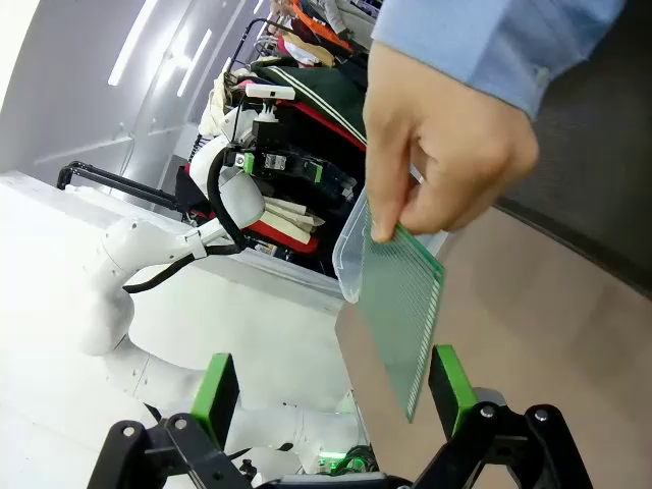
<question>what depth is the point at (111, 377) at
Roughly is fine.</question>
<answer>Maybe 64cm.</answer>
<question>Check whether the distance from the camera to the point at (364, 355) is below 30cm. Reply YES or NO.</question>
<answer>NO</answer>
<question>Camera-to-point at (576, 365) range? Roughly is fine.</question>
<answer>Close to 28cm.</answer>
